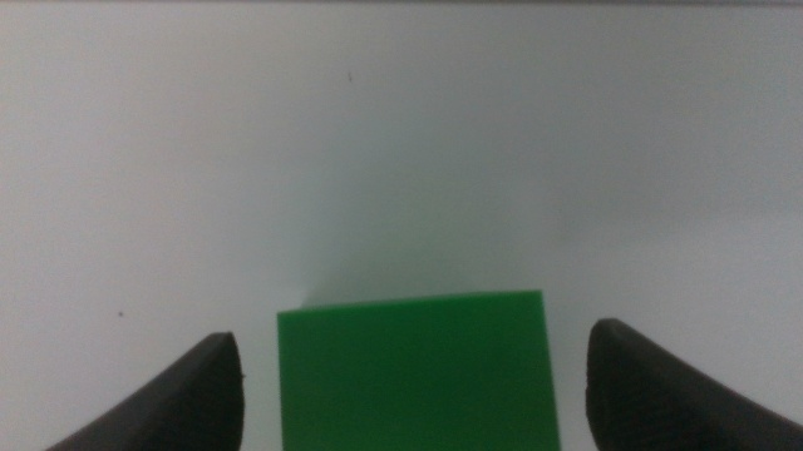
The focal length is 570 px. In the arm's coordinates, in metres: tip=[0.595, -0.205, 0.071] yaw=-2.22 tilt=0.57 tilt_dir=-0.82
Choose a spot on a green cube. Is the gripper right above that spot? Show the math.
Green cube: at (417, 375)
Spot straight below the gripper: (424, 364)
Error right in the image: about -0.002 m
Error up in the image: about -0.003 m
Image right, in the arm's axes = (cos(yaw), sin(yaw)) = (cos(-2.22), sin(-2.22)) = (-0.605, -0.797)
Image up, in the arm's axes = (-sin(yaw), cos(yaw)) = (0.797, -0.605)
Move = error right * image right + error up * image up = -0.002 * (-0.605, -0.797) + (-0.003) * (0.797, -0.605) = (-0.001, 0.003) m
New position = tip + move = (0.595, -0.205) + (-0.001, 0.003) = (0.594, -0.202) m
Distance to move = sqrt((-0.001)^2 + 0.003^2) = 0.003 m
Lined up (within 0.02 m)? 0.003 < 0.02, so yes
